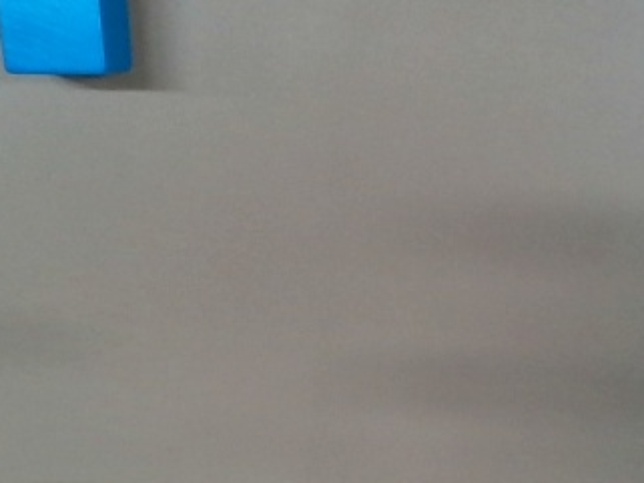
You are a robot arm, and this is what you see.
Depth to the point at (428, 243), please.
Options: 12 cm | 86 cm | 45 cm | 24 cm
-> 45 cm
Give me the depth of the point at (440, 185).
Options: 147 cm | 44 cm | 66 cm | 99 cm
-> 44 cm
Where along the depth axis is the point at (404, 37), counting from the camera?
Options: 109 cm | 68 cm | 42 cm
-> 42 cm
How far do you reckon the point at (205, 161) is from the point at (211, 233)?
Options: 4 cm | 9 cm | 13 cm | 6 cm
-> 4 cm
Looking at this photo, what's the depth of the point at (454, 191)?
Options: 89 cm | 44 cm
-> 44 cm
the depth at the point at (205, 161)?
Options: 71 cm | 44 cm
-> 44 cm
